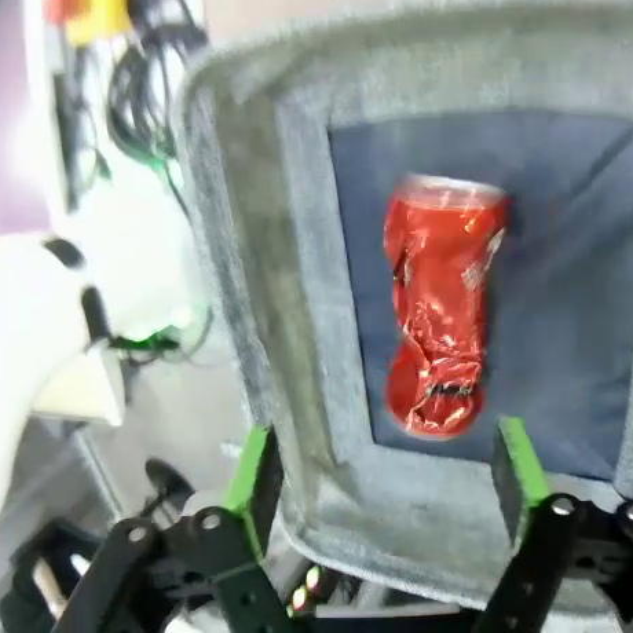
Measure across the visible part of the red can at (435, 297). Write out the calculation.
Real span ≈ 13.3 cm
Opposite edges: (415, 434), (454, 179)
Apparent span = √((454 − 415)² + (434 − 179)²) = 258 px
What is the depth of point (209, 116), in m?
0.201
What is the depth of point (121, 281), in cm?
42.5
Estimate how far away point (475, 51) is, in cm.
20.0
